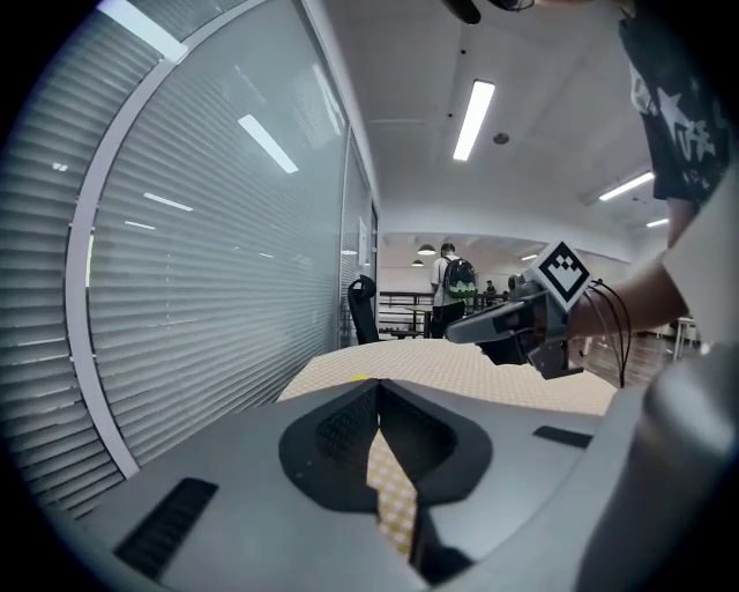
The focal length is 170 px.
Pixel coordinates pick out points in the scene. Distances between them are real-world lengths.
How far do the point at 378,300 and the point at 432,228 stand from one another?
5.660ft

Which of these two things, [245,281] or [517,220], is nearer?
[245,281]

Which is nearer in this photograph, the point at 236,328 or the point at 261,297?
the point at 236,328

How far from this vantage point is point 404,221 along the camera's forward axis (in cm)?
318.2

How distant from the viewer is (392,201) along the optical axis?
10.480 ft

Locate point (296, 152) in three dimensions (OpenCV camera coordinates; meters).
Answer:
(-0.306, -0.577, 0.553)

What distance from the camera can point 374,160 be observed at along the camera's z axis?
7.639 feet

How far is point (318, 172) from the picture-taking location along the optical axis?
2.472 ft

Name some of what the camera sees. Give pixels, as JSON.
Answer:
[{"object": "black office chair", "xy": [365, 305]}, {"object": "corn cob", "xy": [358, 377]}, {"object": "backpack", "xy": [450, 285]}]

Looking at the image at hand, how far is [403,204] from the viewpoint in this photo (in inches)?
124.60

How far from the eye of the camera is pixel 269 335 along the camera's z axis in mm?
511

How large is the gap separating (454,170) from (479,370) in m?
3.885

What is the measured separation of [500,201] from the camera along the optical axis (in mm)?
2841

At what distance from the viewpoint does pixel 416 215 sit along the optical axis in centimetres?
314.3

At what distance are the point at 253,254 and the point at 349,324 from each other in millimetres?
995

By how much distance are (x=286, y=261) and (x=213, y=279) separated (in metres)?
0.300

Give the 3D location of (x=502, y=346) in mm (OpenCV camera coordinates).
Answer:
(158, 62, 177)
